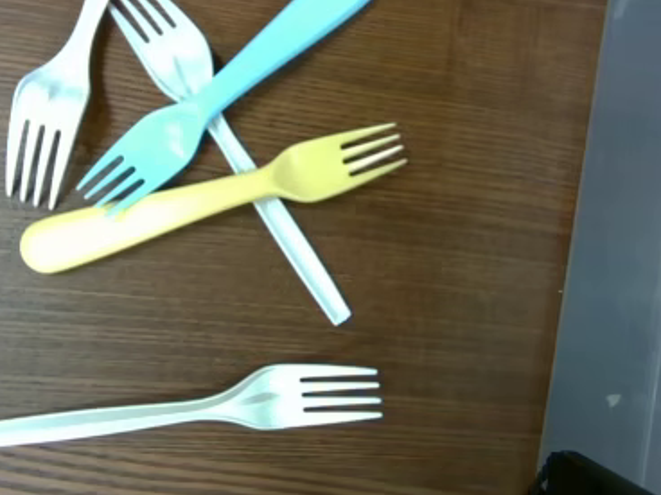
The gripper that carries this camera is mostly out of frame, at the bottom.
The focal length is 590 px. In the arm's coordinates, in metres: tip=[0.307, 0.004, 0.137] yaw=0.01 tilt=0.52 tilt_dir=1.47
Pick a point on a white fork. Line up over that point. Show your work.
White fork: at (272, 400)
Going straight down, the gripper lands at: (246, 377)
Gap right in the image ~ 0.011 m
Gap up in the image ~ -0.009 m
Image right, in the arm's axes = (cos(yaw), sin(yaw)) = (cos(0.01), sin(0.01)) = (1.000, 0.010)
Image up, in the arm's axes = (-sin(yaw), cos(yaw)) = (-0.010, 1.000)
Move = gap right * image right + gap up * image up = 0.011 * (1.000, 0.010) + (-0.009) * (-0.010, 1.000) = (0.011, -0.009) m
New position = tip + move = (0.307, 0.004) + (0.011, -0.009) = (0.318, -0.005) m
Length of the move = sqrt(0.011**2 + (-0.009)**2) = 0.014 m
Already lined up (within 0.02 m)? 0.014 < 0.02, so yes
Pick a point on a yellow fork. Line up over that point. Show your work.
Yellow fork: at (76, 237)
Going straight down, the gripper lands at: (246, 377)
Gap right in the image ~ -0.068 m
Gap up in the image ~ 0.057 m
Image right, in the arm's axes = (cos(yaw), sin(yaw)) = (cos(0.01), sin(0.01)) = (1.000, 0.010)
Image up, in the arm's axes = (-sin(yaw), cos(yaw)) = (-0.010, 1.000)
Move = gap right * image right + gap up * image up = -0.068 * (1.000, 0.010) + 0.057 * (-0.010, 1.000) = (-0.069, 0.056) m
New position = tip + move = (0.307, 0.004) + (-0.069, 0.056) = (0.238, 0.060) m
Length of the move = sqrt((-0.069)**2 + 0.056**2) = 0.089 m
Already lined up (within 0.02 m)? 0.089 >= 0.02, so no
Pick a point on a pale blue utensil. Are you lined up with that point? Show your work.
Pale blue utensil: at (151, 155)
Going straight down, the gripper lands at: (246, 377)
Gap right in the image ~ -0.038 m
Gap up in the image ~ 0.089 m
Image right, in the arm's axes = (cos(yaw), sin(yaw)) = (cos(0.01), sin(0.01)) = (1.000, 0.010)
Image up, in the arm's axes = (-sin(yaw), cos(yaw)) = (-0.010, 1.000)
Move = gap right * image right + gap up * image up = -0.038 * (1.000, 0.010) + 0.089 * (-0.010, 1.000) = (-0.039, 0.089) m
New position = tip + move = (0.307, 0.004) + (-0.039, 0.089) = (0.268, 0.093) m
Length of the move = sqrt((-0.039)**2 + 0.089**2) = 0.097 m
Lined up (within 0.02 m)? 0.097 >= 0.02, so no
